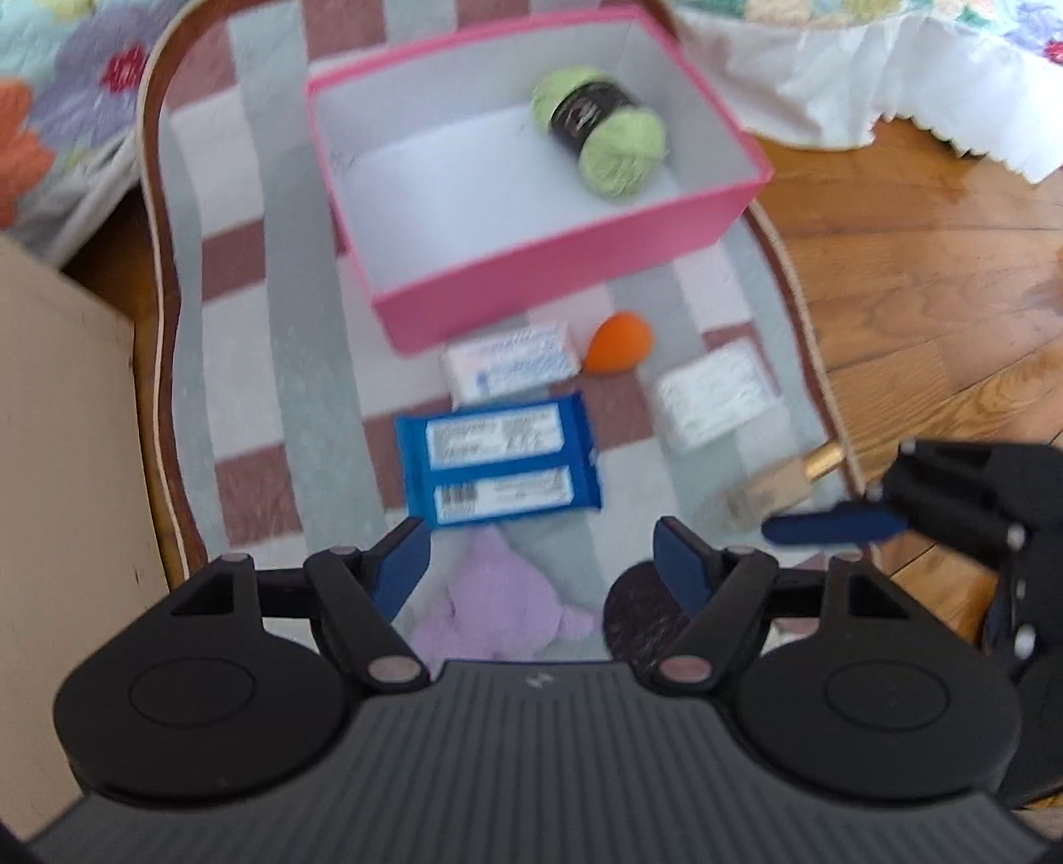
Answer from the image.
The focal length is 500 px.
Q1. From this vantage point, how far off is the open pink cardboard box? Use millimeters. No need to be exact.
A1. around 313 mm

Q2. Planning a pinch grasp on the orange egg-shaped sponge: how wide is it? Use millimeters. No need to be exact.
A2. around 54 mm

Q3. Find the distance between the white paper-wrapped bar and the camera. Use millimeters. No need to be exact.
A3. around 341 mm

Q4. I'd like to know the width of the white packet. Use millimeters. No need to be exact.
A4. around 59 mm

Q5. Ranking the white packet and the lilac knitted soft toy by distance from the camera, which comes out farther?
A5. the white packet

